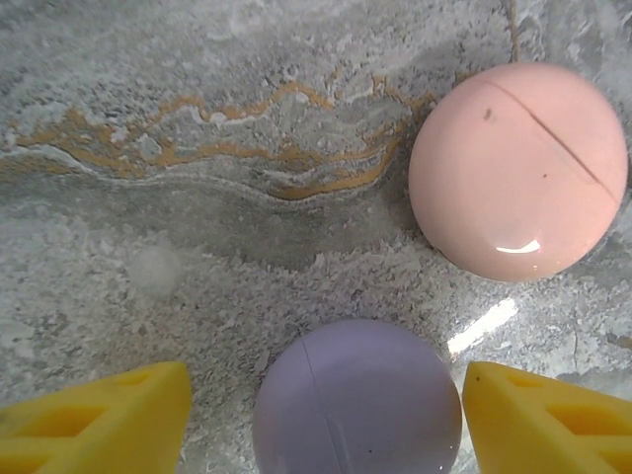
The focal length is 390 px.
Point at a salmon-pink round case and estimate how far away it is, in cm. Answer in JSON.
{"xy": [518, 170], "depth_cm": 8.0}
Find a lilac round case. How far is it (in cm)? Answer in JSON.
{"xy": [358, 400], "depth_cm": 8.1}
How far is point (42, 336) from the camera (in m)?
0.091
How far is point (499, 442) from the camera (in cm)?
7.5
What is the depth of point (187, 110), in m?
0.089
